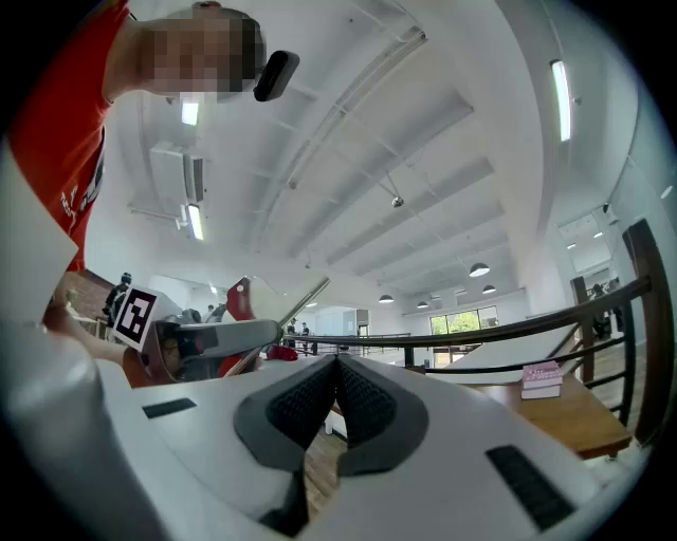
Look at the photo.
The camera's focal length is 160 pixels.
Guess how far point column 472, row 203 is from the lens.
[A] 1.9 m
[B] 3.0 m
[C] 4.7 m

[B] 3.0 m

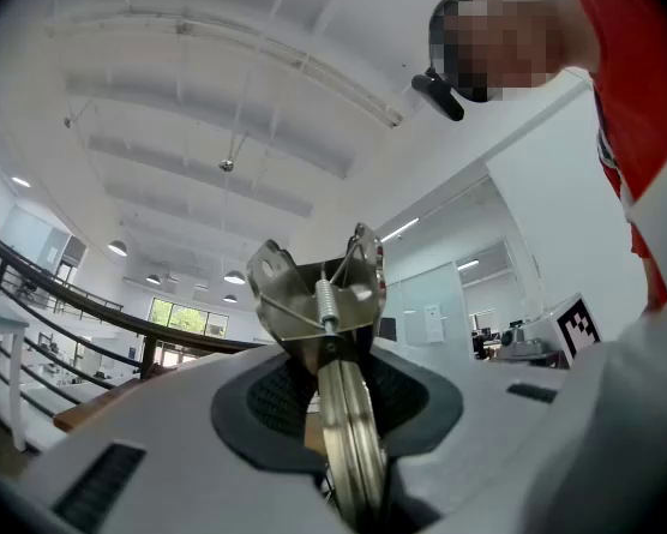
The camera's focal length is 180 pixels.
Guess how far point column 377, row 173 is from the lens.
[A] 4.5 m
[B] 2.0 m

[B] 2.0 m

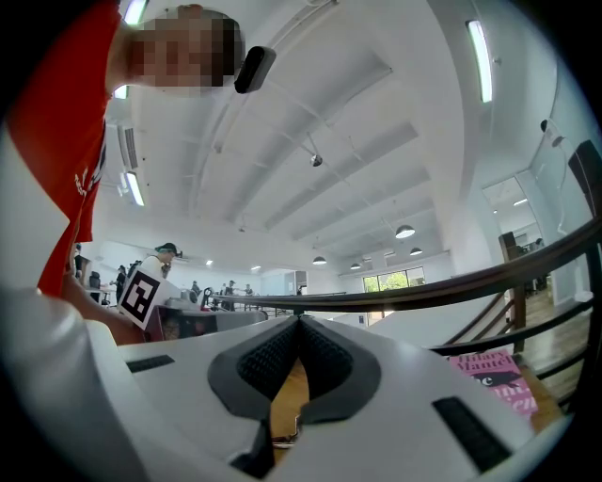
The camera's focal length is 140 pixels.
Guess how far point column 197, row 201 is from the lens.
[A] 3.2 m
[B] 1.8 m
[C] 1.1 m

[A] 3.2 m

